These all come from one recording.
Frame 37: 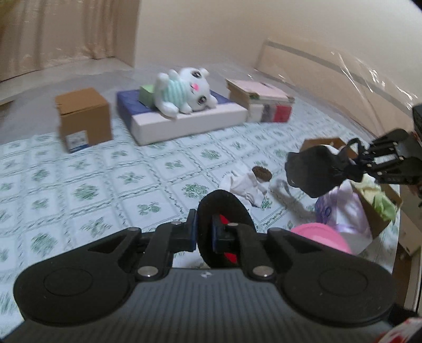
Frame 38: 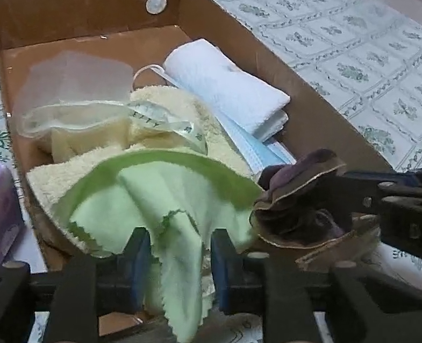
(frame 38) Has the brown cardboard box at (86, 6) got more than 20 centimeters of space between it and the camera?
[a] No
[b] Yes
[b]
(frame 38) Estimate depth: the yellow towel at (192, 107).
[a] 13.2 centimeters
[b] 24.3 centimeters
[b]
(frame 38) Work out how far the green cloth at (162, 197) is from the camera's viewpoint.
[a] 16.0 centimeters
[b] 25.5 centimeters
[a]
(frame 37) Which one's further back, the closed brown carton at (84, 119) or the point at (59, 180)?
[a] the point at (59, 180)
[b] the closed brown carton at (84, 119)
[b]
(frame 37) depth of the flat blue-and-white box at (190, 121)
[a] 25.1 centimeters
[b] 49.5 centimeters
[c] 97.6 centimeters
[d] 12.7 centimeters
[b]
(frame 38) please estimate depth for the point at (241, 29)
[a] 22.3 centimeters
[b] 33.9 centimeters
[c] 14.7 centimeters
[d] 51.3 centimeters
[b]
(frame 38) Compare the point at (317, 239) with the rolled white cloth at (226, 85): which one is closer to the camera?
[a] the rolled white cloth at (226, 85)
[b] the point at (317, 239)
[b]
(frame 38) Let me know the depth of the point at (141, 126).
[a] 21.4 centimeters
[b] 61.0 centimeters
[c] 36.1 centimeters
[a]
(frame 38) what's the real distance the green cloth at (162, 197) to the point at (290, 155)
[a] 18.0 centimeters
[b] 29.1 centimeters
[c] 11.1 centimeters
[a]
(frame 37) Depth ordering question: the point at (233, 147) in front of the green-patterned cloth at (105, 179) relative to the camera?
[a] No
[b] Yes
[a]
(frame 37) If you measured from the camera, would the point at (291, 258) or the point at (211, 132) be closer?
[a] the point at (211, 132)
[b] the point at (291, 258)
[b]
